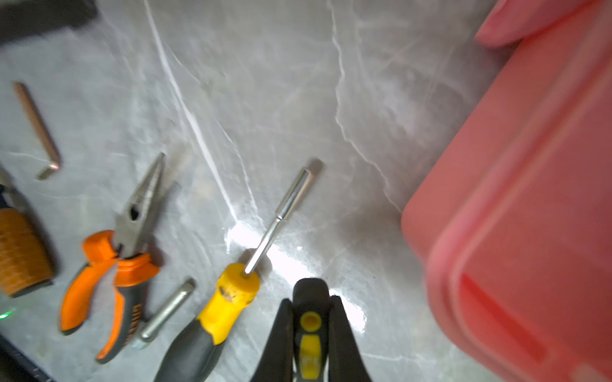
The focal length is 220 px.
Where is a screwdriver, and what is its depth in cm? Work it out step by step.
Position in the image: (192, 356)
Opposite edges: (224, 270), (257, 292)
Apparent size = sqrt((257 - 224)^2 + (292 - 270)^2) = 40 px
Actual size: about 2.4 cm
Distance from the camera = focal length * actual size / apparent size = 220 * 2.4 / 40 = 13.2 cm
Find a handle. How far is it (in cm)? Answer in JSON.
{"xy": [137, 269], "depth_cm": 15.0}
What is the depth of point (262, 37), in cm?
13.4
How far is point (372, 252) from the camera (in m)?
0.137
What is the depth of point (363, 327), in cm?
14.3
